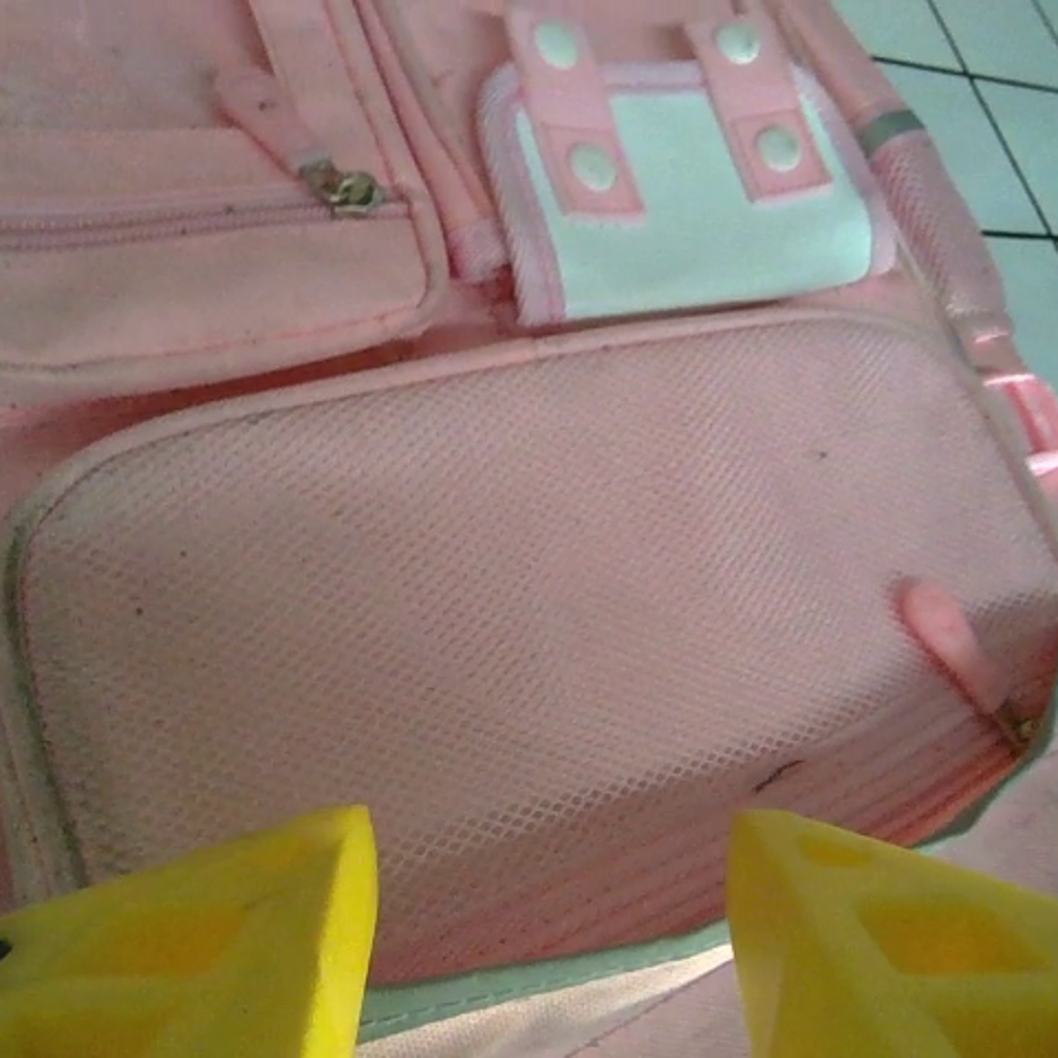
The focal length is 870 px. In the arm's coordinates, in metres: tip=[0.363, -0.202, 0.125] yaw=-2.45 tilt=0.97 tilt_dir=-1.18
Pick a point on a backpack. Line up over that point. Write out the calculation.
Backpack: pixel (492, 424)
Spot straight below the gripper: (442, 875)
Offset right in the image ≈ 0.004 m
Offset up in the image ≈ 0.076 m
Image right, in the arm's axes = (cos(yaw), sin(yaw)) = (cos(-2.45), sin(-2.45)) = (-0.770, -0.638)
Image up, in the arm's axes = (-sin(yaw), cos(yaw)) = (0.638, -0.770)
Move = offset right · image right + offset up · image up = 0.004 · (-0.770, -0.638) + 0.076 · (0.638, -0.770) = (0.045, -0.061) m
Target = tip + move = (0.363, -0.202) + (0.045, -0.061) = (0.408, -0.263) m
Length of the move = √(0.045² + (-0.061)²) = 0.076 m
Lined up before the move (within 0.02 m)? 0.076 ≥ 0.02, so no
